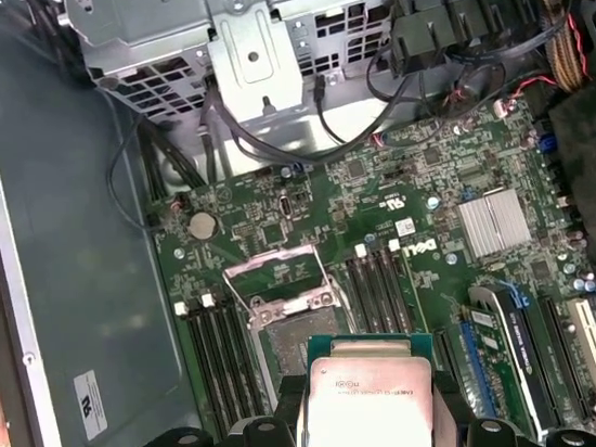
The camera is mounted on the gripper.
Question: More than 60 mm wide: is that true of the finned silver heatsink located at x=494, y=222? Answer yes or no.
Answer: No.

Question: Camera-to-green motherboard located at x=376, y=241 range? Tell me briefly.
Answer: Roughly 313 mm from the viewpoint.

